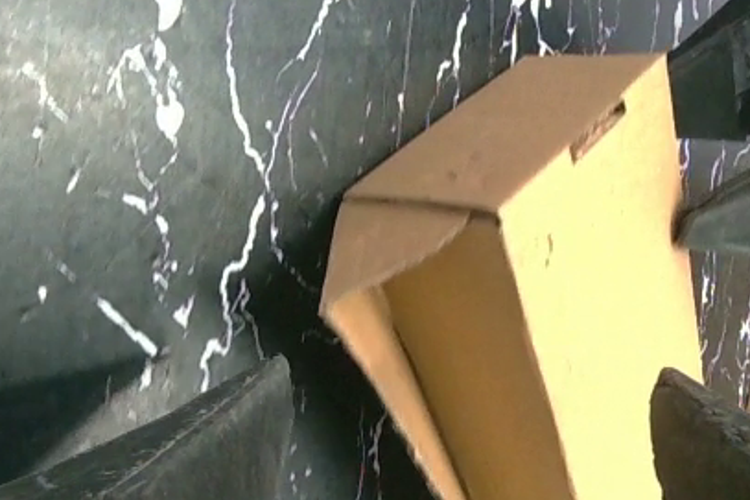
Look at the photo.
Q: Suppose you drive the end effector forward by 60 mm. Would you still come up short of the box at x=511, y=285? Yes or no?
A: No.
